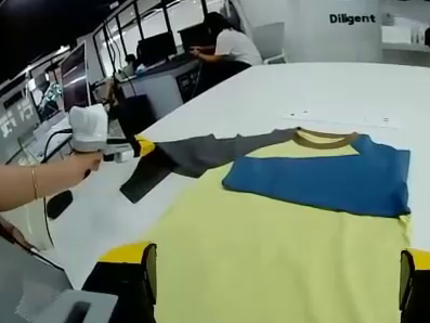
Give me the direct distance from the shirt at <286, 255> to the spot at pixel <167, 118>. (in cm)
65.7cm

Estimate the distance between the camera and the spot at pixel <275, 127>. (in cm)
50.9cm

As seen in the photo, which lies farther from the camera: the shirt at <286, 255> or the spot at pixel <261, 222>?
The spot at pixel <261, 222>

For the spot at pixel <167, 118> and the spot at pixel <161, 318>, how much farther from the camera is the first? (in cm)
57.2cm

